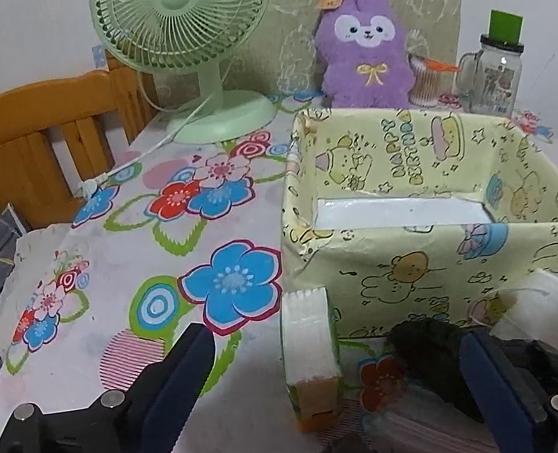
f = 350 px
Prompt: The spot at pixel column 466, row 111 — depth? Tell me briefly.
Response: Measured from the camera, the spot at pixel column 466, row 111 is 49.4 centimeters away.

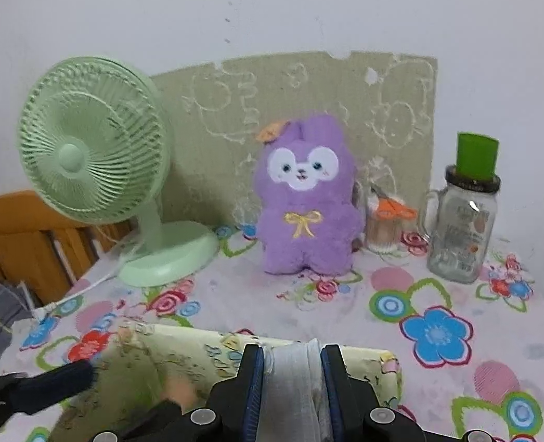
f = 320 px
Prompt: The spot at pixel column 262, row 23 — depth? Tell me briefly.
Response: Measured from the camera, the spot at pixel column 262, row 23 is 41.0 centimeters away.

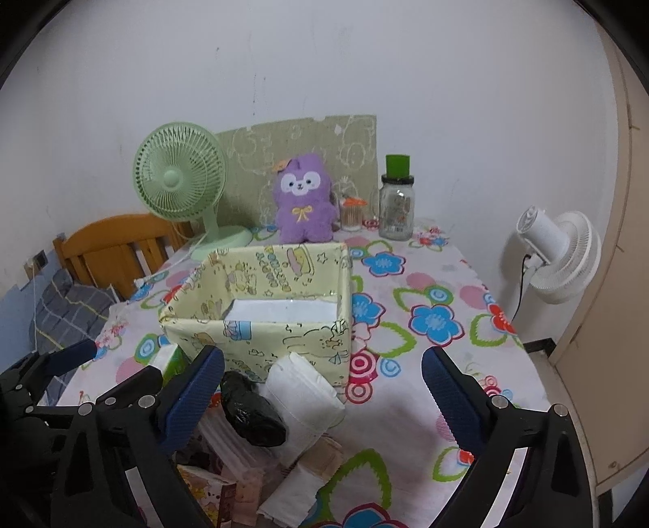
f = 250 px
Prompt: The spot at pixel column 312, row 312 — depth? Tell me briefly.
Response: Measured from the camera, the spot at pixel column 312, row 312 is 34.7 centimeters away.

